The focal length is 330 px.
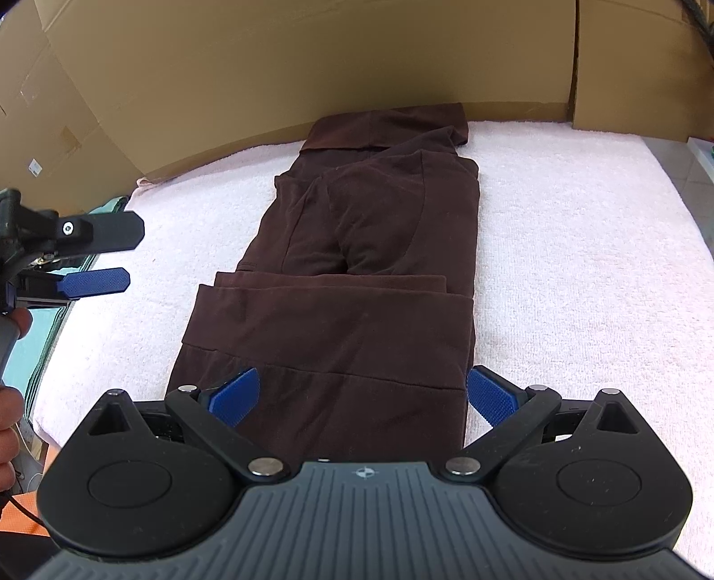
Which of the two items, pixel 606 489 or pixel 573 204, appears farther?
pixel 573 204

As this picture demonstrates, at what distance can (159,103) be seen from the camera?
0.358 m

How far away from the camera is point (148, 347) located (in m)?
0.267

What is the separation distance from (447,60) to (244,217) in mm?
270

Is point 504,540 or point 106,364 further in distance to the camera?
point 106,364

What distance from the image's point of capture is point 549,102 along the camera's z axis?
27.9 centimetres

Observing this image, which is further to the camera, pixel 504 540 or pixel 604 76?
pixel 604 76

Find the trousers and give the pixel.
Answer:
[357, 285]

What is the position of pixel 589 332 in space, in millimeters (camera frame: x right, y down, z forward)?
(139, 24, 164)

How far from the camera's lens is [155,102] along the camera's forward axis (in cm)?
35.6

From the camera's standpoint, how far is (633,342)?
0.149m

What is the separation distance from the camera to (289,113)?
0.372m

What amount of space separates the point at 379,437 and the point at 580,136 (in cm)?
33.8

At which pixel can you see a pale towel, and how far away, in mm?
(581,232), 201 mm

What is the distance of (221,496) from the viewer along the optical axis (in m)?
0.047

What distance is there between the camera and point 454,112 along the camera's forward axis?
1.019 feet

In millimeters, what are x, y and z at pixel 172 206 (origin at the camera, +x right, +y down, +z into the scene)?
(-266, -123, 420)

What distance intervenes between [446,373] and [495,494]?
114 millimetres

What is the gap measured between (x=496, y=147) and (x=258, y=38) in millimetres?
281

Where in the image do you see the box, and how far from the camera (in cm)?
[312, 66], 31.1 cm
